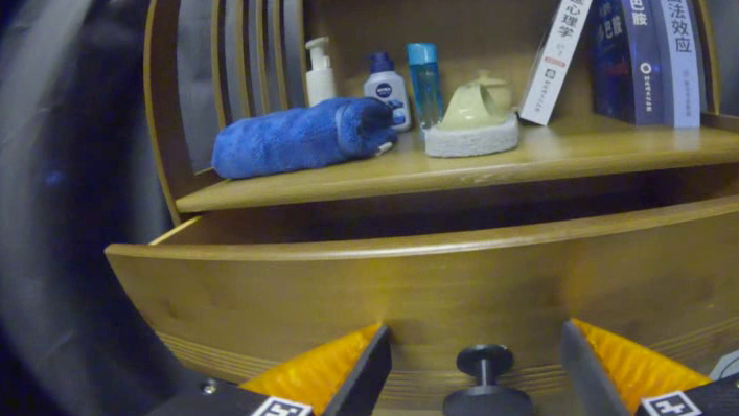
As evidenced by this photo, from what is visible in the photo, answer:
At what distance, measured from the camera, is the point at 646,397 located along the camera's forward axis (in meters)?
0.060

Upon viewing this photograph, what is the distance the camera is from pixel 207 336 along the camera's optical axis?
0.634 feet

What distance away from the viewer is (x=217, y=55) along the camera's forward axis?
33.1 centimetres

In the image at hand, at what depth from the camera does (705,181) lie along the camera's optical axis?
200 millimetres

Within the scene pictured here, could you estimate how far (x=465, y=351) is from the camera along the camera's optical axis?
13.8cm

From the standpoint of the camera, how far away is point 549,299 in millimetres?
123

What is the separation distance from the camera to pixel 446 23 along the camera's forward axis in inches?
18.44

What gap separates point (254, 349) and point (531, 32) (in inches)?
22.73

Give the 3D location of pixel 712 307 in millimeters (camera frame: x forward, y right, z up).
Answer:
(101, 167, -64)

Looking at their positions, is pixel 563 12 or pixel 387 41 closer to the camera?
pixel 563 12

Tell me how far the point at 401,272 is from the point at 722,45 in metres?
0.821

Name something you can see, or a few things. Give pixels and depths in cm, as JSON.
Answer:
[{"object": "drawer", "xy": [481, 279], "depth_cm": 12.8}, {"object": "dark round knob", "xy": [486, 394], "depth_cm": 10.8}, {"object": "countertop", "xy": [554, 159], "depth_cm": 18.6}]

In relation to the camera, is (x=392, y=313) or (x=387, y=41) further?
(x=387, y=41)

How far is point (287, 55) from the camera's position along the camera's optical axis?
482 millimetres

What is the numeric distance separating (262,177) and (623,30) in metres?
0.404

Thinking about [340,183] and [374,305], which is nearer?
[374,305]

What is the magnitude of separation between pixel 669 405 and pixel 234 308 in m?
0.195

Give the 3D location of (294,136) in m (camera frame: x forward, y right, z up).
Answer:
(0.288, -0.068, 0.069)
